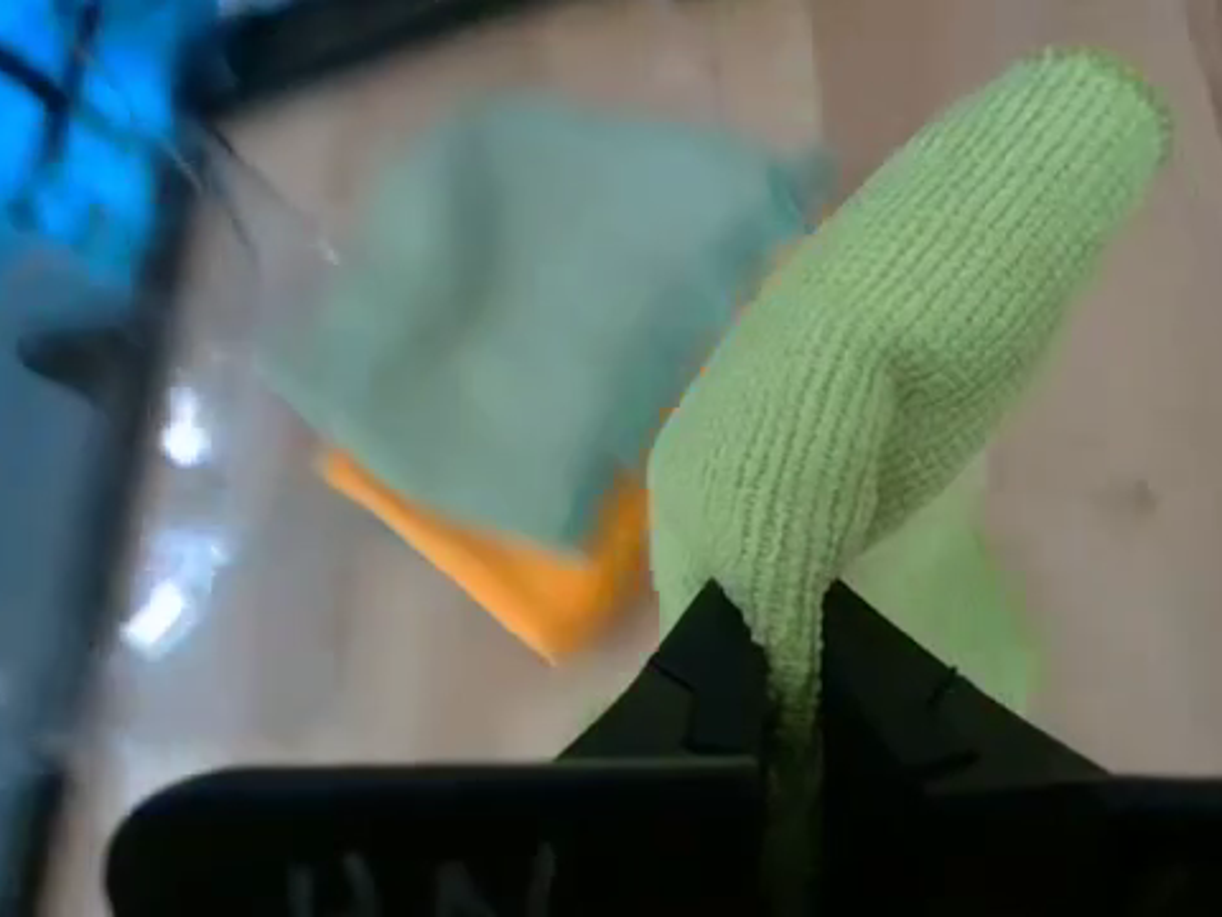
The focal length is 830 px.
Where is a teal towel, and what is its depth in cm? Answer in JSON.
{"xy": [574, 227], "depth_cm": 31.9}
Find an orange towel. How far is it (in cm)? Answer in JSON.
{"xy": [551, 594], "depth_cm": 29.3}
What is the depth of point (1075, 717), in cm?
24.8
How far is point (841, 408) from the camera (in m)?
0.093
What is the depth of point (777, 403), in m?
0.095
